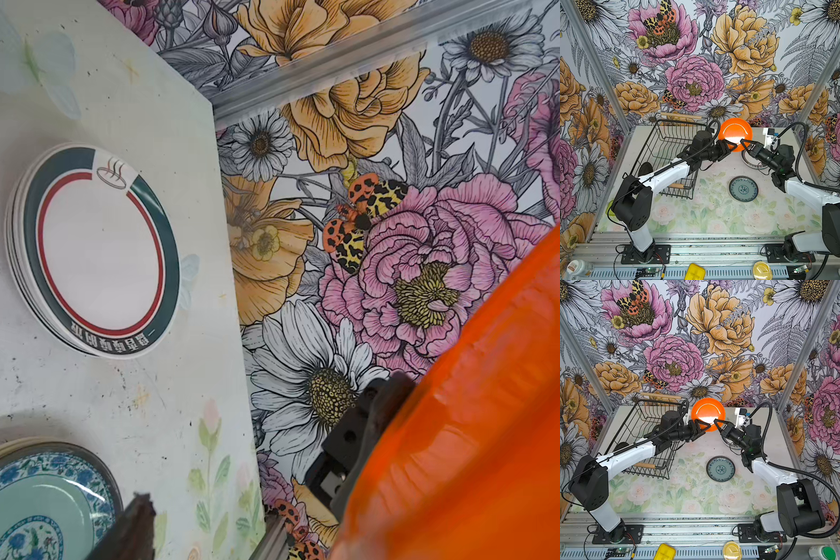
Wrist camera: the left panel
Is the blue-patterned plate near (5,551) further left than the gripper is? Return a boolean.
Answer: true
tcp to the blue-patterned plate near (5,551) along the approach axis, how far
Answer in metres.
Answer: 0.092 m from the fingertips.
